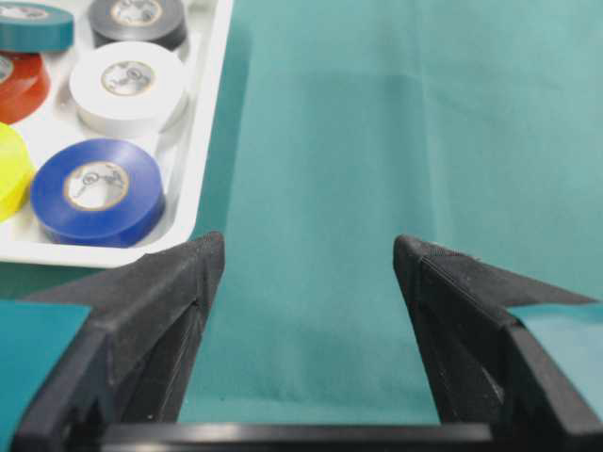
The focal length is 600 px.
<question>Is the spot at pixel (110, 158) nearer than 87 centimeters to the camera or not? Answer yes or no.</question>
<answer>Yes</answer>
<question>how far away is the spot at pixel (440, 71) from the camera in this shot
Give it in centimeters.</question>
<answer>Its depth is about 46.3 centimeters.</answer>
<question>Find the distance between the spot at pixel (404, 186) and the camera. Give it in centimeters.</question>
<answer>The spot at pixel (404, 186) sits about 39.4 centimeters away.</answer>
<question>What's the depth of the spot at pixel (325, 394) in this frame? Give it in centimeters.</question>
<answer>I'd estimate 31.1 centimeters.</answer>
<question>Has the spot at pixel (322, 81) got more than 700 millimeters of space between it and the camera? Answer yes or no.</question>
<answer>No</answer>
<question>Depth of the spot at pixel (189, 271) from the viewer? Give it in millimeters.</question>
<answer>Somewhere near 135 millimeters.</answer>
